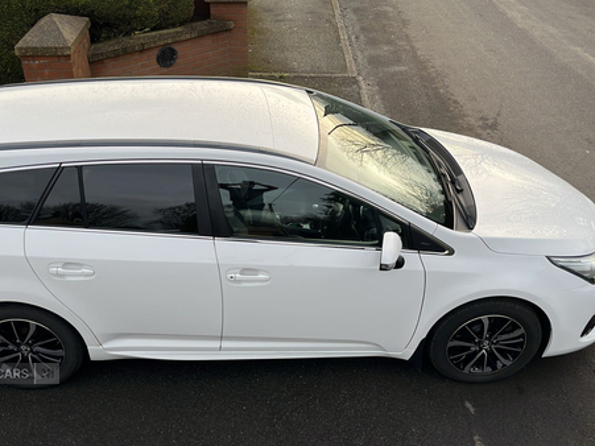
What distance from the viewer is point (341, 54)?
9.50 meters

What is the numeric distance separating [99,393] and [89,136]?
5.18 ft

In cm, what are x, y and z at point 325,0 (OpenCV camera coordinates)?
(59, -474, 1252)

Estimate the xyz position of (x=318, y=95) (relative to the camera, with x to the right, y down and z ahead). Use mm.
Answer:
(150, -915, 4220)

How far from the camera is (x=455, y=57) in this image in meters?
9.84

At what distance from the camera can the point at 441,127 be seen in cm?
741

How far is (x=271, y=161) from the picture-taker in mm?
3118

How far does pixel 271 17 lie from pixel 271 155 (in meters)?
8.73

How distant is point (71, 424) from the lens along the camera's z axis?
11.0 feet

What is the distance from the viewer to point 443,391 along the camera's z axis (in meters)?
3.68

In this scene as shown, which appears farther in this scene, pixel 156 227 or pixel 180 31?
pixel 180 31

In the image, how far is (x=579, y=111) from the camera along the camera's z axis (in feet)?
26.3

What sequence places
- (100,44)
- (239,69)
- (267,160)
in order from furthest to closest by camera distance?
(239,69), (100,44), (267,160)

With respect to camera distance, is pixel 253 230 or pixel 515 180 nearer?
pixel 253 230

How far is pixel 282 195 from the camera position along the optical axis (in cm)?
318

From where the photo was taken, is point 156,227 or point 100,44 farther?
point 100,44

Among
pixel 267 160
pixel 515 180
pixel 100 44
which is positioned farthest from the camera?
pixel 100 44

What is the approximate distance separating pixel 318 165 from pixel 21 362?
7.07 ft

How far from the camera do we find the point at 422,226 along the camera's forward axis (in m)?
3.24

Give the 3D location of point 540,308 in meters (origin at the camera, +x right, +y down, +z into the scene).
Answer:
(1.39, 0.49, 3.43)

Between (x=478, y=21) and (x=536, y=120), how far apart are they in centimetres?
483

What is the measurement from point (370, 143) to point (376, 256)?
93cm

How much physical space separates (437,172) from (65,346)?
257 centimetres
